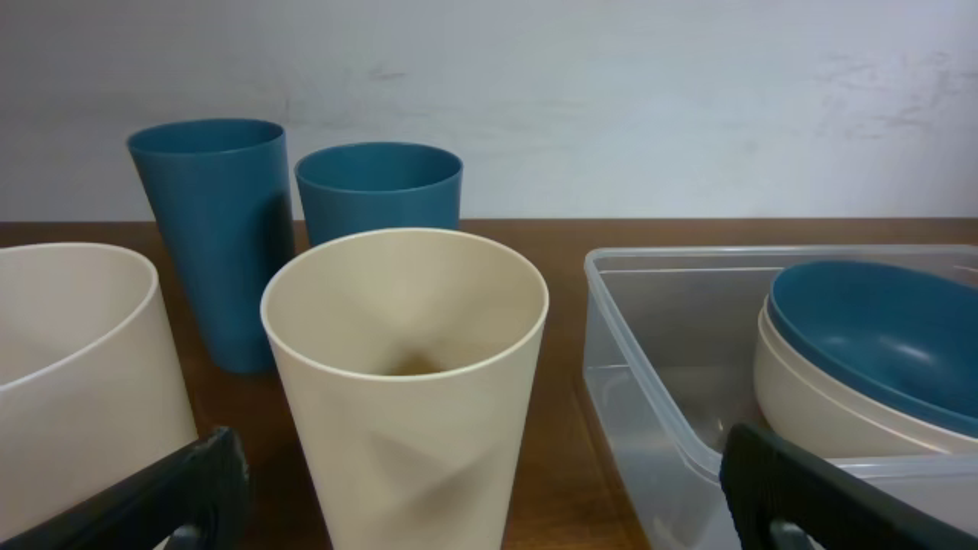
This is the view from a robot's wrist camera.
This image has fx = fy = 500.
The straight-line distance between the gripper tips and the cream cup is 44 mm.
